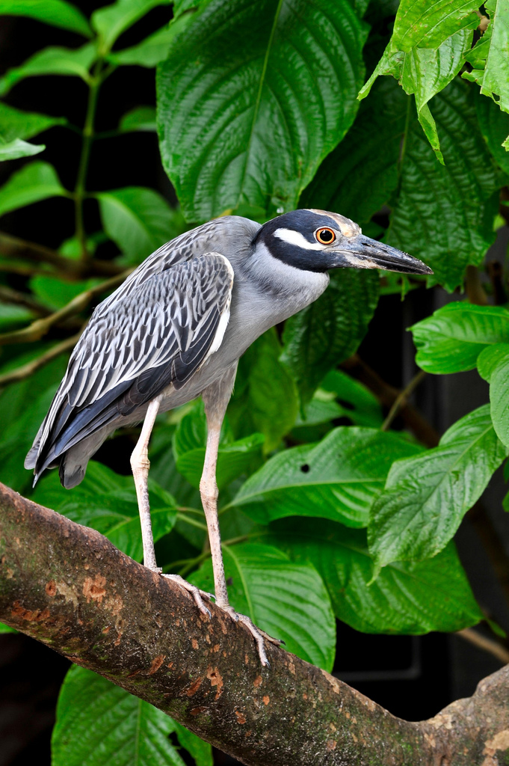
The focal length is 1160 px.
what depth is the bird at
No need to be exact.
103 centimetres.
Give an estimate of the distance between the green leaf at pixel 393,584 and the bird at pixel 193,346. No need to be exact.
32 centimetres.
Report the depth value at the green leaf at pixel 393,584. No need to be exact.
115 centimetres.
